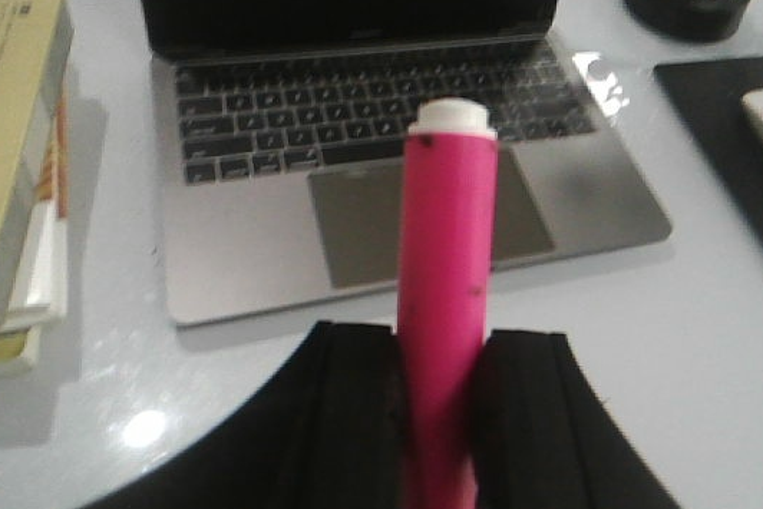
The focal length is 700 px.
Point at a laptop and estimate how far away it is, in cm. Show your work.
Location: (304, 29)
Opposite edges: (156, 118), (580, 76)
Span in pixels = sqrt((580 - 156)**2 + (118 - 76)**2) = 426 px
Real span ~ 30.1 cm
Distance = focal length * real span / span in pixels = 700 * 30.1 / 426 = 49.5 cm
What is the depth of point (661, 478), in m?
0.356
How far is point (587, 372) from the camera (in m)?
0.387
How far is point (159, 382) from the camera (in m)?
0.350
